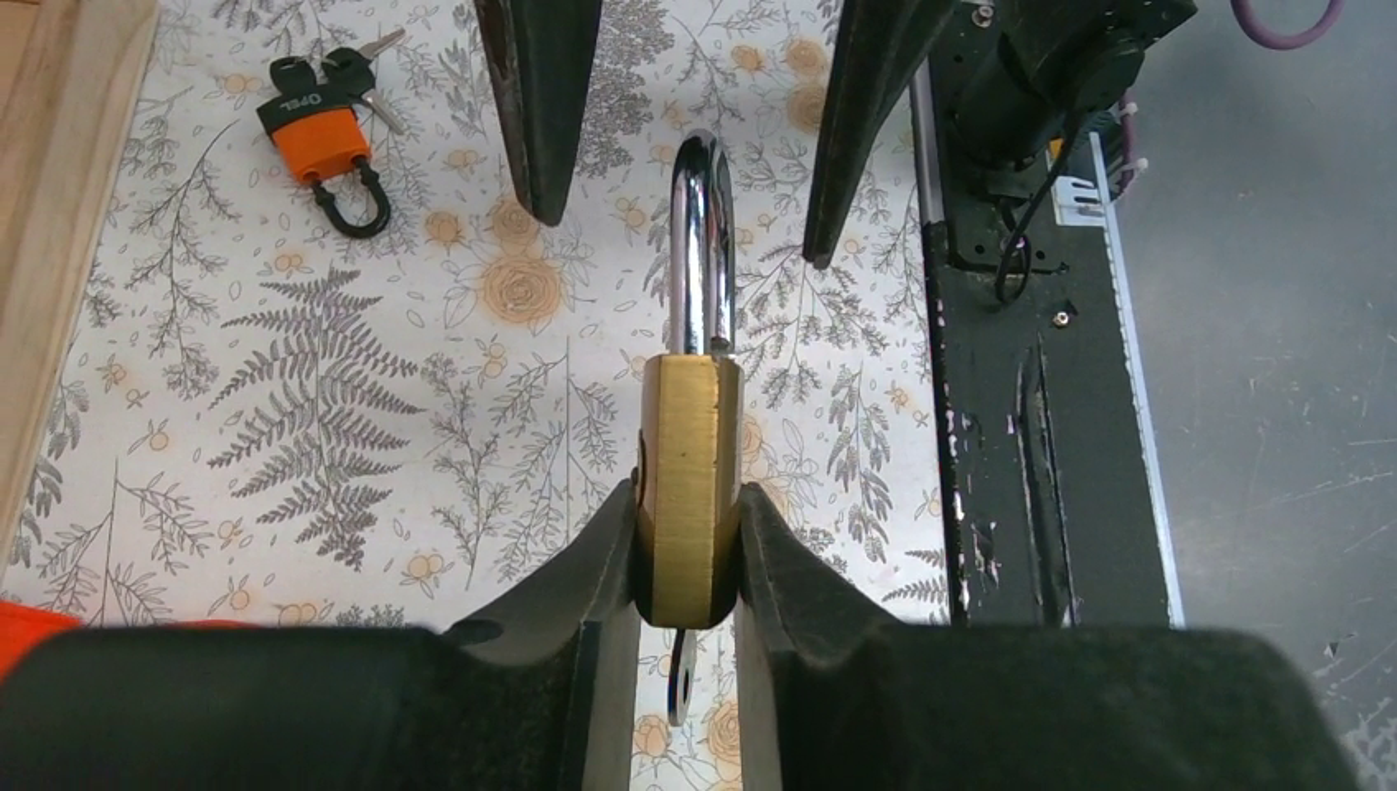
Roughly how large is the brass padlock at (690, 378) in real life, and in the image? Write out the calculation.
Physical size ≈ 8.4 cm
Opposite edges: (683, 628), (698, 133)
Apparent size = √((698 − 683)² + (628 − 133)²) = 495 px
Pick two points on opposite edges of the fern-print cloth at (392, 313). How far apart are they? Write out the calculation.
Physical size ≈ 44.6 cm
Opposite edges: (81, 313), (925, 313)
Apparent size = 925 − 81 = 844 px
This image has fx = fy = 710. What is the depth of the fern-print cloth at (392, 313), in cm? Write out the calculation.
Distance from the camera = focal length × physical size ÷ apparent size = 710 × 44.6 ÷ 844 = 37.5 cm
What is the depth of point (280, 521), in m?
0.335
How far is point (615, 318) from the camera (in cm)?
38.9
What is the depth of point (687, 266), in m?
0.117
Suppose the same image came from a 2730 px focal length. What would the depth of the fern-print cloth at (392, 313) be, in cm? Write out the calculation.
Distance from the camera = focal length × physical size ÷ apparent size = 2730 × 44.6 ÷ 844 = 144.3 cm
